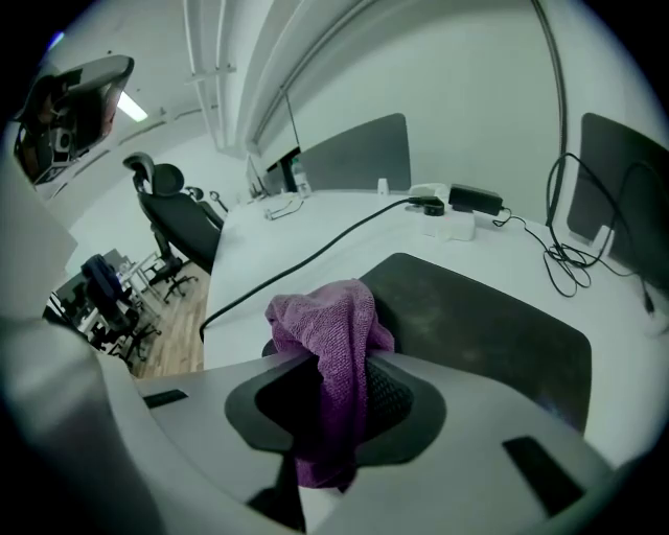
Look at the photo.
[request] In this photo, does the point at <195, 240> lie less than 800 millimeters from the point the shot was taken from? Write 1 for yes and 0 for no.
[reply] 1
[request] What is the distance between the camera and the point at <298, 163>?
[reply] Approx. 712 millimeters
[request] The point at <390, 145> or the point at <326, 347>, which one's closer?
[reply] The point at <326, 347>
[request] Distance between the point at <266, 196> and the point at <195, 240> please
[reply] Approx. 1560 millimeters
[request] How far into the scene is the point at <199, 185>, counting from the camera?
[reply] Approx. 2310 millimeters
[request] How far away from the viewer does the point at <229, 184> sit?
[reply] Approx. 2623 millimeters
